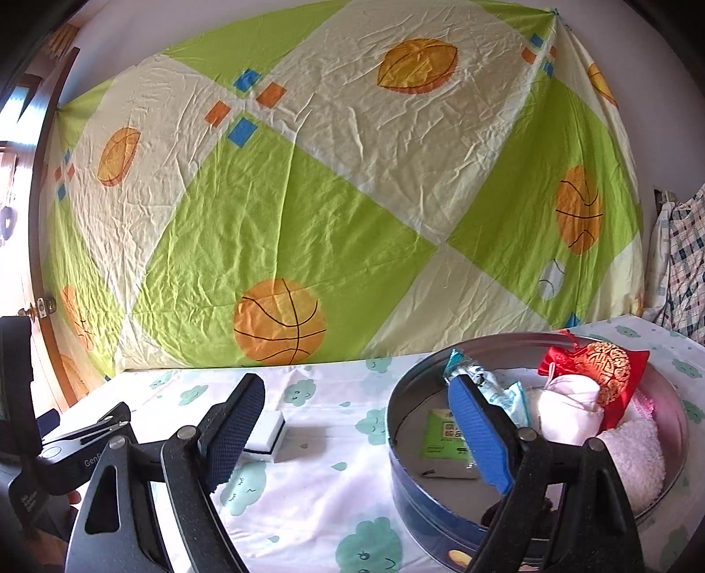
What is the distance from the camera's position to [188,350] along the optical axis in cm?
40.6

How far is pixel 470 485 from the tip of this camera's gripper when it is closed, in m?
0.136

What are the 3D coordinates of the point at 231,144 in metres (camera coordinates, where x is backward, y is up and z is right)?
(-0.313, 0.231, -0.179)

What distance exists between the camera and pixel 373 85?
0.960 ft

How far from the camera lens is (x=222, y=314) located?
381mm

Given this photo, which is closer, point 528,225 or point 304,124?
point 304,124

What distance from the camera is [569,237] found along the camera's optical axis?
0.351m

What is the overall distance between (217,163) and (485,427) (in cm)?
42.4

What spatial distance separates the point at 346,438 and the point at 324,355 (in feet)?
0.603

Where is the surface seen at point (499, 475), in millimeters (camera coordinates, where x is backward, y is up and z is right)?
(-61, -52, 43)

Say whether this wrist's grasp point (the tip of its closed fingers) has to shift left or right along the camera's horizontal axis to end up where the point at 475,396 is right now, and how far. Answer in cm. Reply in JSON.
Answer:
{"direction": "right", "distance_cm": 4.5}

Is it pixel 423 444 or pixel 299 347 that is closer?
pixel 423 444

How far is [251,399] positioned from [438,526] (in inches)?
4.52

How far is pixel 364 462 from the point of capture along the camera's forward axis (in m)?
0.216

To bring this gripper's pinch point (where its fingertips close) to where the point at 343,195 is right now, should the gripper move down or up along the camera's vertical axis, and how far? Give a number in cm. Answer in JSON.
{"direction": "up", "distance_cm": 17.7}

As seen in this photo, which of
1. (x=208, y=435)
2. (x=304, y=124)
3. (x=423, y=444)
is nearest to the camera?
(x=208, y=435)

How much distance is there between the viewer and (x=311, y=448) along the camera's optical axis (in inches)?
9.47

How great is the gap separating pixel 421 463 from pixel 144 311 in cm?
49.3

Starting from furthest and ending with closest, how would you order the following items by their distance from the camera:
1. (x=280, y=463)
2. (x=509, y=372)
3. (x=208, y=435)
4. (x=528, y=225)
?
1. (x=528, y=225)
2. (x=509, y=372)
3. (x=280, y=463)
4. (x=208, y=435)

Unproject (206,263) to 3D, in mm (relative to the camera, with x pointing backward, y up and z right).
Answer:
(-357, 60, -222)

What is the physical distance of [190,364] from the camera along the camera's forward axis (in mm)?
425

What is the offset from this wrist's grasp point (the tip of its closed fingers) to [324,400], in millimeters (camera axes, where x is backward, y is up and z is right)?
(-199, -87, -40)

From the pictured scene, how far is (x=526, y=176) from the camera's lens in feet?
1.106

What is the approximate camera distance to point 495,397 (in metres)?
0.194

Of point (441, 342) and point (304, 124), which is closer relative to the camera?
point (304, 124)

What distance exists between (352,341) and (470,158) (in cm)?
32.6

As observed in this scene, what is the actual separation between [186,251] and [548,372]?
1.636 ft
